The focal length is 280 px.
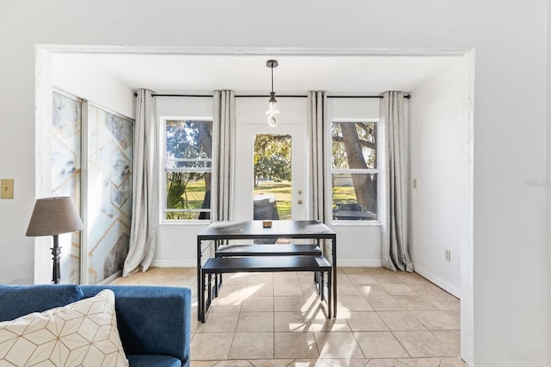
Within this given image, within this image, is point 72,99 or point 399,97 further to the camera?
point 399,97

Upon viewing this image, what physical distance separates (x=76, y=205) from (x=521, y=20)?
3.98 meters

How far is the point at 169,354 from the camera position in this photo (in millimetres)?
1312

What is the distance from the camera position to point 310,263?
8.43 ft

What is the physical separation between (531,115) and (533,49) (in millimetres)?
432

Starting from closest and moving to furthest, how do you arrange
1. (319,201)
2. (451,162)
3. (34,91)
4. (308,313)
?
(34,91) < (308,313) < (451,162) < (319,201)

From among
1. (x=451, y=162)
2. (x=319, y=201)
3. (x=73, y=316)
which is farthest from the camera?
(x=319, y=201)

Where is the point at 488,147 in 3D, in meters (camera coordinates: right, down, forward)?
(1.38, -0.23, 1.81)

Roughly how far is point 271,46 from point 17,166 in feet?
5.87

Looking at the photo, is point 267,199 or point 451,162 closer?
point 451,162

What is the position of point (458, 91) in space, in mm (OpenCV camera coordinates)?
(1931, -969, 2956)

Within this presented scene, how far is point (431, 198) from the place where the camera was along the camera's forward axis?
3460 millimetres

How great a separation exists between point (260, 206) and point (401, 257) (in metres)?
2.10

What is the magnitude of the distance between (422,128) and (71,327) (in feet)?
13.0

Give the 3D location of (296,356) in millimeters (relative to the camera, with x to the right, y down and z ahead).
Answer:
(145, 1213, 1954)

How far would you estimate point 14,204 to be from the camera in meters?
1.76

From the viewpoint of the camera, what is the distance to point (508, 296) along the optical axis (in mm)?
1803

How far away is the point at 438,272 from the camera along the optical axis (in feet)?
10.9

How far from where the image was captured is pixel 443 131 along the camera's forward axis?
3237 mm

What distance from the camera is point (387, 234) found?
3.90 meters

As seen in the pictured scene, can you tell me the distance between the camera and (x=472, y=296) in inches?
70.9

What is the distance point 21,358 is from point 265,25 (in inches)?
79.6
